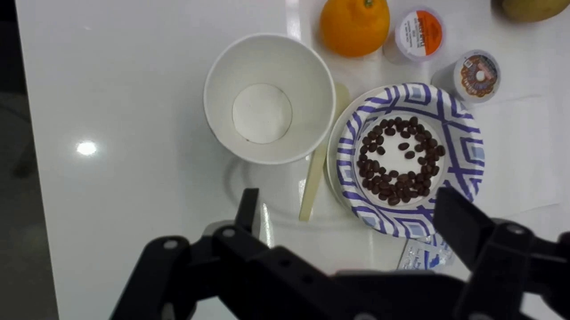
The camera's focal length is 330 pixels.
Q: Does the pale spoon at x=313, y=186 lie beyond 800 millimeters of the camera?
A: No
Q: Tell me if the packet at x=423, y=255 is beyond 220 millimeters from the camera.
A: Yes
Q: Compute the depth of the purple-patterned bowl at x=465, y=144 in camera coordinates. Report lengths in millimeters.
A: Roughly 333 millimeters from the viewpoint.
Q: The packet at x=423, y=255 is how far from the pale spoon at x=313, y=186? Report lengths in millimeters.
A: Around 146 millimeters, point to point.
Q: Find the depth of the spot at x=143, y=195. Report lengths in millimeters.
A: Roughly 319 millimeters from the viewpoint.
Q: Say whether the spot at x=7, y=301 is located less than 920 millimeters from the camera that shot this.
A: No
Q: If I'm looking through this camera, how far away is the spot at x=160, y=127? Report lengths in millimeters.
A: Approximately 316 millimeters.
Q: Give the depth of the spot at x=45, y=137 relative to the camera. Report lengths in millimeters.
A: The depth is 304 millimeters.
